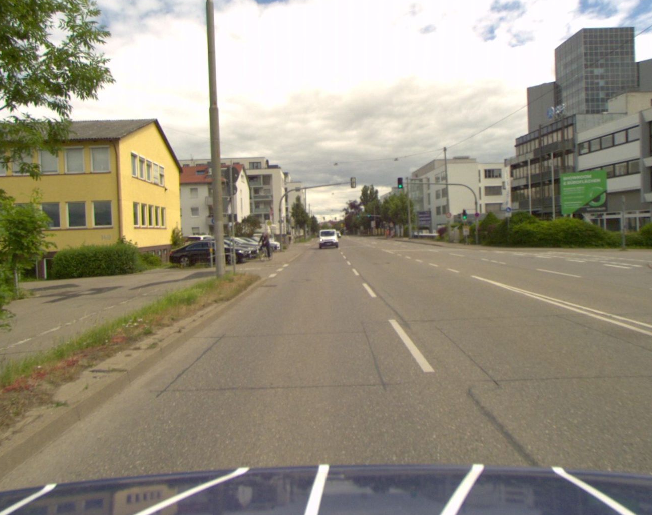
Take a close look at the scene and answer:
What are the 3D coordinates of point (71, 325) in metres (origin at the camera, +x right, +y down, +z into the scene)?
(-6.34, 1.68, 11.39)

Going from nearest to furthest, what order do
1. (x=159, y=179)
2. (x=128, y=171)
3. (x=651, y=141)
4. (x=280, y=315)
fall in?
(x=280, y=315) → (x=128, y=171) → (x=159, y=179) → (x=651, y=141)

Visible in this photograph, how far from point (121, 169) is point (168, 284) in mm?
12388

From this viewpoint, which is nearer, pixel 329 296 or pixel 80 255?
pixel 329 296

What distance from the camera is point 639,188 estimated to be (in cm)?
4952

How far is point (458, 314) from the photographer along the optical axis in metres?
8.85

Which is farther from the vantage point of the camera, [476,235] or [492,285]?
[476,235]

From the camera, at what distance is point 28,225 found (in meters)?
4.43

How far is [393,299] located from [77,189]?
24.1 m

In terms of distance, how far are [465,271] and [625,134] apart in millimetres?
46953

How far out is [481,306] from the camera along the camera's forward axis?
9567mm

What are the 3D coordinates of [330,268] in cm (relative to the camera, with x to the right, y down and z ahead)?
(19, 48, 2170)

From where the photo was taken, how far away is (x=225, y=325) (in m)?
8.90

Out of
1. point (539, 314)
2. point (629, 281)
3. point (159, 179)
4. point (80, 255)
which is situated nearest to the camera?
point (539, 314)

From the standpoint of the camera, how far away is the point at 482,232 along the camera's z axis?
40102mm

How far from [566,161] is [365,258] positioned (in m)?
43.7

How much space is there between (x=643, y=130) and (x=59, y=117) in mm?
56563

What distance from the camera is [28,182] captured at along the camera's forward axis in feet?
16.4

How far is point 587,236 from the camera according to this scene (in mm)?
30987

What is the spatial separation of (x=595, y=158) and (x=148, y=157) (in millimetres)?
51136

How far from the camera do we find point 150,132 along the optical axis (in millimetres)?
33305

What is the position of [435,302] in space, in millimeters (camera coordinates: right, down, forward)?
(2439, 1006, 10288)
